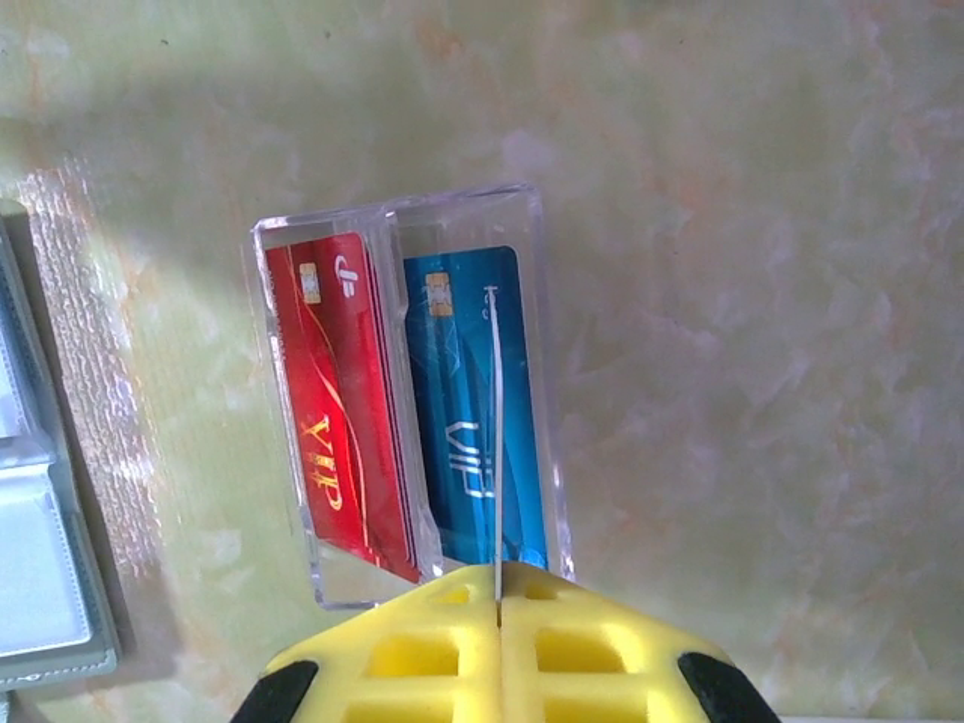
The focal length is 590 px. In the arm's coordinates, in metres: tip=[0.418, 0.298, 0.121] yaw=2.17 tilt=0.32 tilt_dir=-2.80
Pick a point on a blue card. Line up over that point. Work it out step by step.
Blue card: pixel (460, 408)
Going straight down, the gripper lands at: (479, 493)
Error right in the image ≈ -0.004 m
Error up in the image ≈ 0.019 m
Image right, in the arm's axes = (cos(yaw), sin(yaw)) = (cos(2.17), sin(2.17)) = (-0.564, 0.826)
Image up, in the arm's axes = (-sin(yaw), cos(yaw)) = (-0.826, -0.564)
Move = error right × image right + error up × image up = -0.004 × (-0.564, 0.826) + 0.019 × (-0.826, -0.564) = (-0.013, -0.014) m
Goal = tip + move = (0.418, 0.298) + (-0.013, -0.014) = (0.405, 0.284) m
Length of the move = √((-0.013)² + (-0.014)²) = 0.019 m
Lined up before moving (within 0.02 m)? 0.019 < 0.02, so yes
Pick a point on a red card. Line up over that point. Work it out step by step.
Red card: pixel (339, 408)
Going straight down, the gripper lands at: (479, 493)
Error right in the image ≈ -0.036 m
Error up in the image ≈ 0.016 m
Image right, in the arm's axes = (cos(yaw), sin(yaw)) = (cos(2.17), sin(2.17)) = (-0.564, 0.826)
Image up, in the arm's axes = (-sin(yaw), cos(yaw)) = (-0.826, -0.564)
Move = error right × image right + error up × image up = -0.036 × (-0.564, 0.826) + 0.016 × (-0.826, -0.564) = (0.007, -0.039) m
Goal = tip + move = (0.418, 0.298) + (0.007, -0.039) = (0.425, 0.259) m
Length of the move = √(0.007² + (-0.039)²) = 0.040 m
Lined up before moving (within 0.02 m)? 0.040 ≥ 0.02, so no
